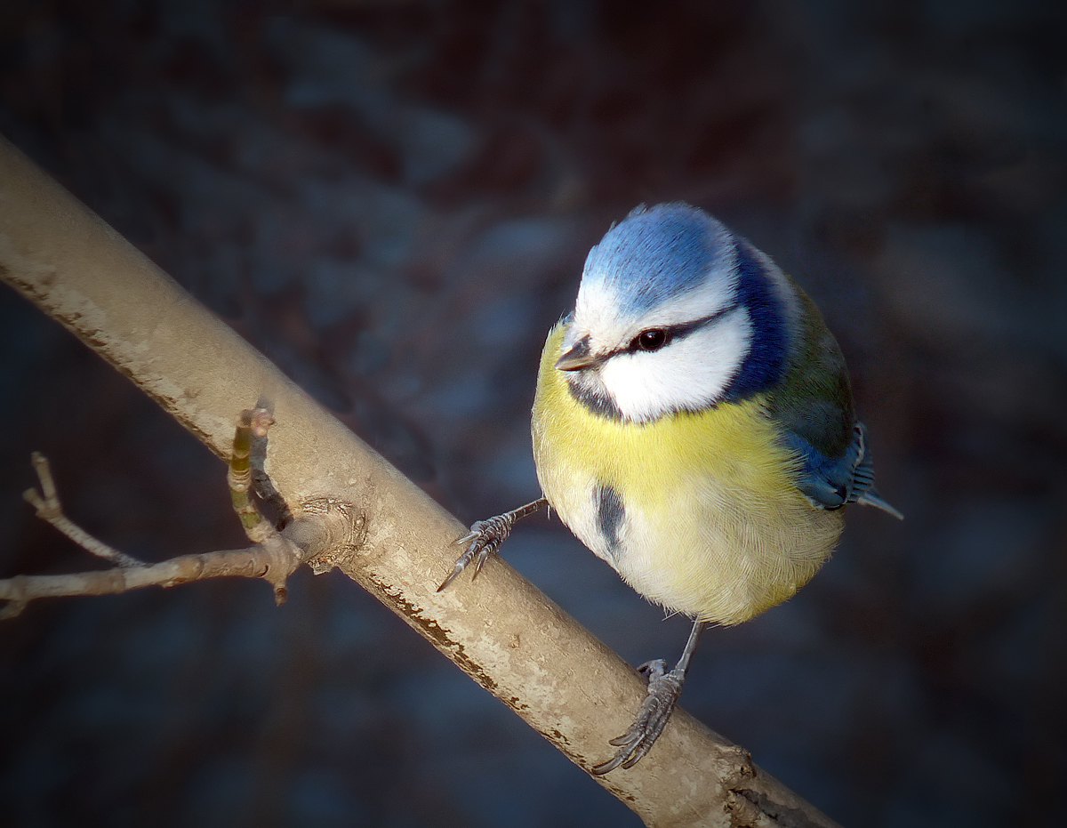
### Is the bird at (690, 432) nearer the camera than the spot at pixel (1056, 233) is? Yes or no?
Yes.

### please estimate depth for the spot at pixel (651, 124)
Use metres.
Roughly 0.174 m.

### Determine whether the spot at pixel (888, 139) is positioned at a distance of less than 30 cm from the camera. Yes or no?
Yes.

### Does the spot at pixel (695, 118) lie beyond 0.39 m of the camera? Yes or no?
No.

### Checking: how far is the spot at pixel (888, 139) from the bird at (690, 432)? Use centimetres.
Roughly 8.9 cm.

